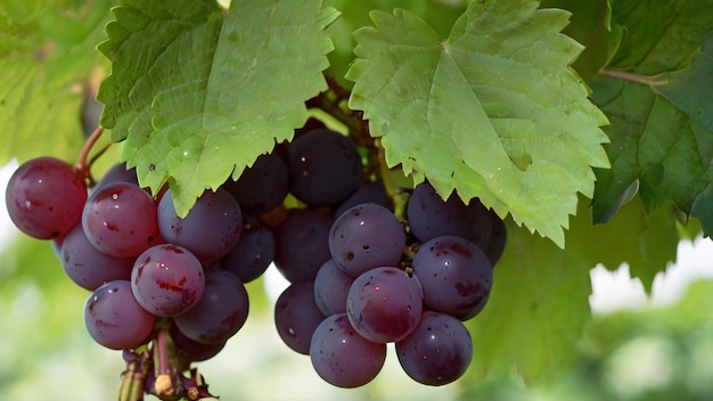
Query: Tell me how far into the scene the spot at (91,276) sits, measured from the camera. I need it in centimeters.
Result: about 32.8 cm
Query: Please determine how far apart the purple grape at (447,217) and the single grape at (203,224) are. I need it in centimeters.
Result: about 6.3 cm
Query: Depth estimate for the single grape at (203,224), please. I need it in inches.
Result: about 12.5 in
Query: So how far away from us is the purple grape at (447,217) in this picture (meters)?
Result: about 0.323 m
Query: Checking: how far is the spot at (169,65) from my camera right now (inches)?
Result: about 12.2 in
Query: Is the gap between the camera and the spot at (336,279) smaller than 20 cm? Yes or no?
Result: no
